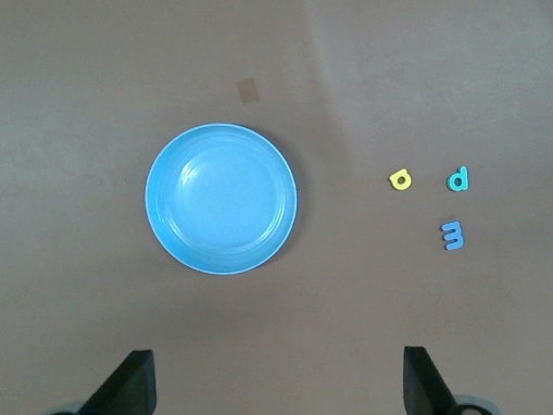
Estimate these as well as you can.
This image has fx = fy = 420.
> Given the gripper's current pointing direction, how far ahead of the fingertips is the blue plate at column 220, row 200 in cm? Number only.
40.6
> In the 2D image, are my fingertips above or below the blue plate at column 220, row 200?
below
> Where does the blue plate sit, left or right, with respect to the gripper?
left
